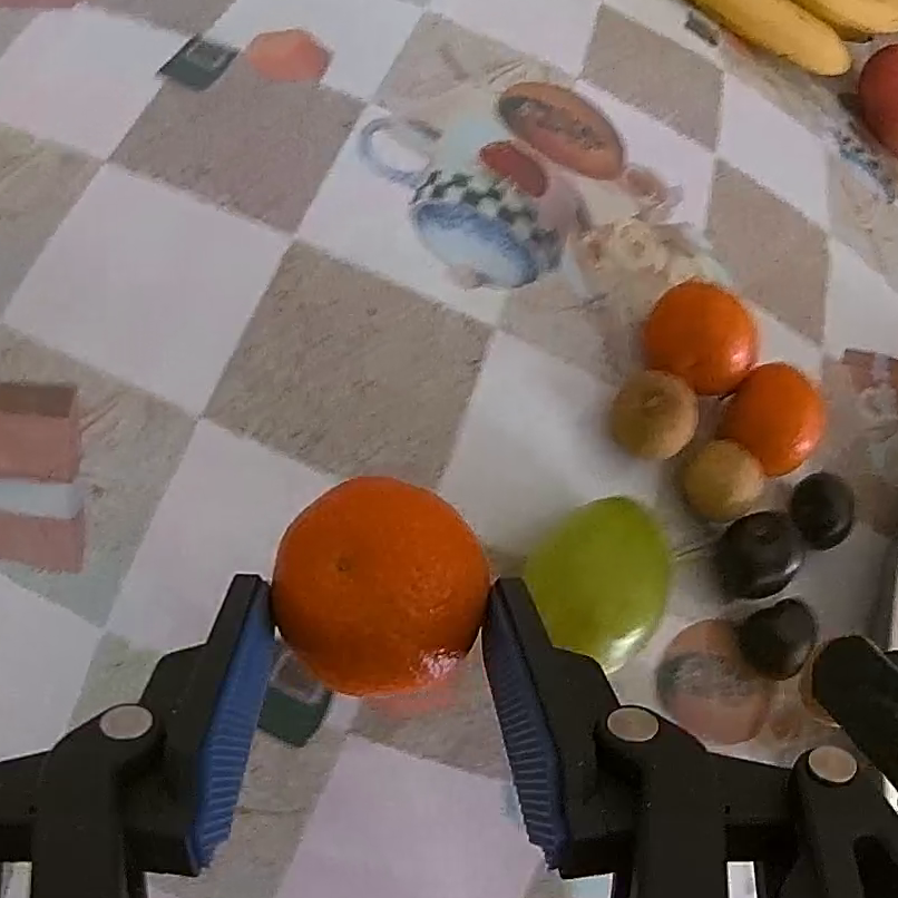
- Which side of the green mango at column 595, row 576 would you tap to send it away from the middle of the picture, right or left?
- Left.
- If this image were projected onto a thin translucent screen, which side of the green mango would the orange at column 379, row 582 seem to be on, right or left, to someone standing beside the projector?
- Left.
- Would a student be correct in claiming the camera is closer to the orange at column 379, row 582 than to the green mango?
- Yes.
